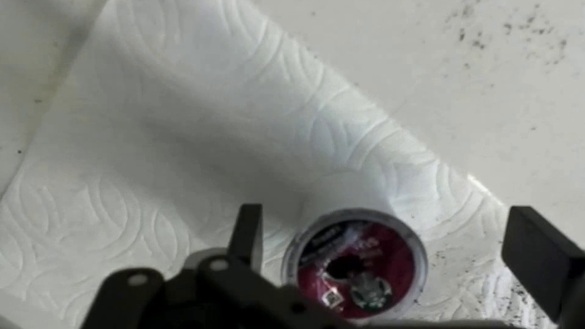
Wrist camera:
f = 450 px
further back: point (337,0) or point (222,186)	point (222,186)
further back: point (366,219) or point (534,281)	point (366,219)
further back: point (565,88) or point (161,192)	point (161,192)
